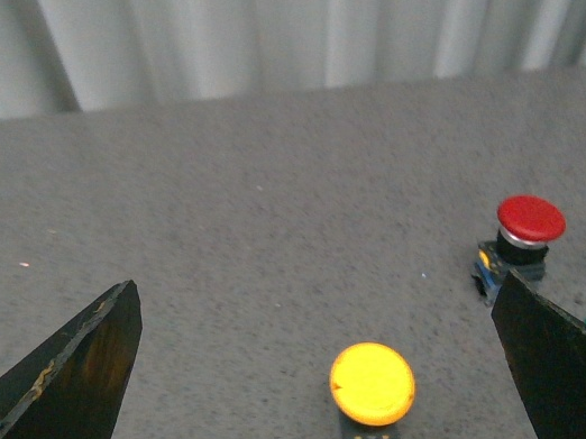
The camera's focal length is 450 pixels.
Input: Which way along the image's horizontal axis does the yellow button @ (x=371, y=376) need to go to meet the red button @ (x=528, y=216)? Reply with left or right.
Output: right
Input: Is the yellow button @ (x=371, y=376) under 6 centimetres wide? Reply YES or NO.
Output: YES.
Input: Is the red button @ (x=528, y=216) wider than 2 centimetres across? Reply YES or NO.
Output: YES.
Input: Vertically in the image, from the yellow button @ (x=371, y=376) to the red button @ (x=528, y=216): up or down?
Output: up
